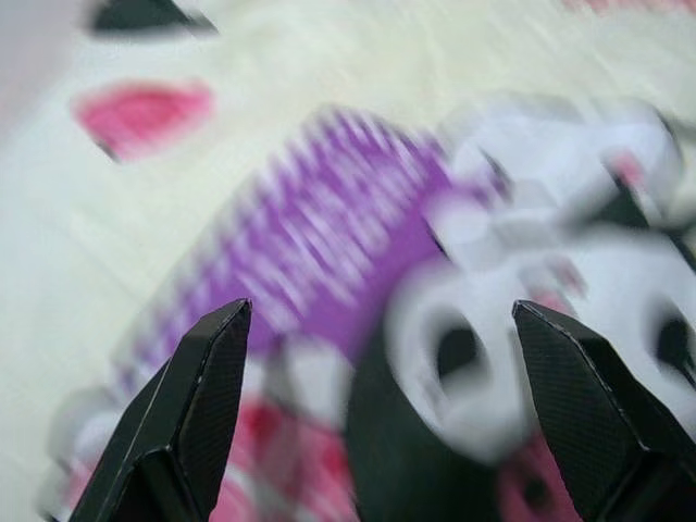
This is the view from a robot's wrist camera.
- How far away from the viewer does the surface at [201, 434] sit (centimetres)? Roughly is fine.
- The surface at [201, 434] sits about 7 centimetres away.
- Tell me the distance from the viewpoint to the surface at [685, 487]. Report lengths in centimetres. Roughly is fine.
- Somewhere near 6 centimetres.
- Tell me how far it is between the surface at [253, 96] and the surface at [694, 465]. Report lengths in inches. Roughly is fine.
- roughly 10 inches
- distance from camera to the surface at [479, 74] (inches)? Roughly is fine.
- Maybe 9 inches.
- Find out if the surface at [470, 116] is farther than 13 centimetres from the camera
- yes
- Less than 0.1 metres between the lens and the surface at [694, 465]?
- yes
